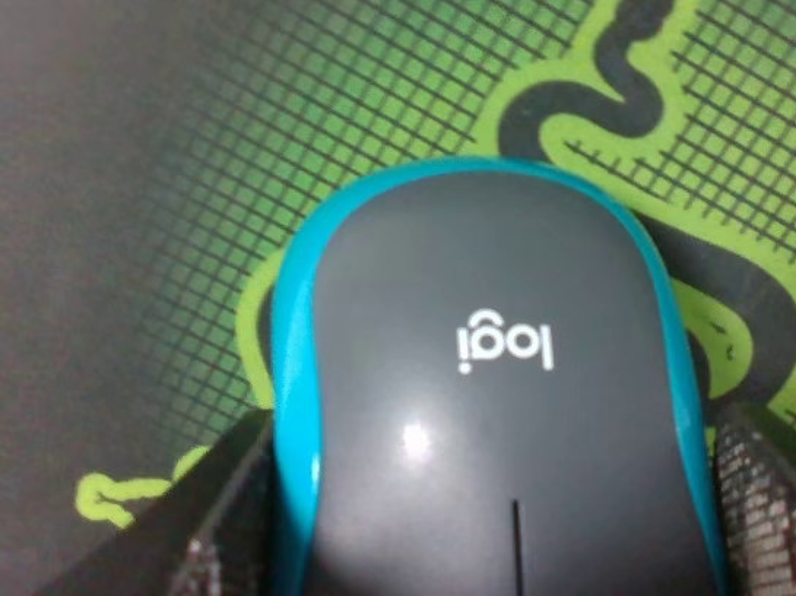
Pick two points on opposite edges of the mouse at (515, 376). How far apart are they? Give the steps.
Actual span ≈ 5.3 cm
Edges: (273, 376), (694, 376)
Span in the image = 694 - 273 = 421 px
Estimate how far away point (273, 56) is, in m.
0.151
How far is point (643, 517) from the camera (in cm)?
10.2
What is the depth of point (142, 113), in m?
0.154
